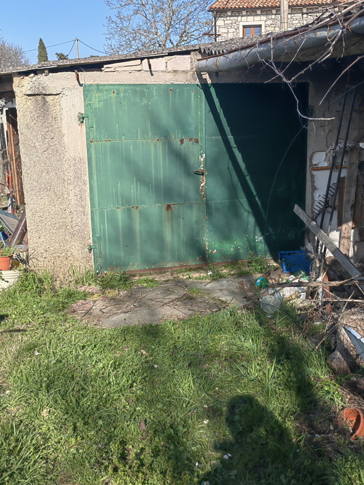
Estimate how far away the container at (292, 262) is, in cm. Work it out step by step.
Endpoints: (279, 261), (311, 261)
Real size ≈ 34.9 cm
Size in the image = 311 - 279 = 32 px
Focal length ≈ 580 px
Distance from the camera = focal length · real size / size in the image = 580 · 34.9 / 32 = 632.6 cm
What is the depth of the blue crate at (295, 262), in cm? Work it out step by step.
Endpoints: (279, 261), (311, 261)
Real size ≈ 34.9 cm
Size in the image = 311 - 279 = 32 px
Distance from the camera = focal length · real size / size in the image = 580 · 34.9 / 32 = 632.6 cm
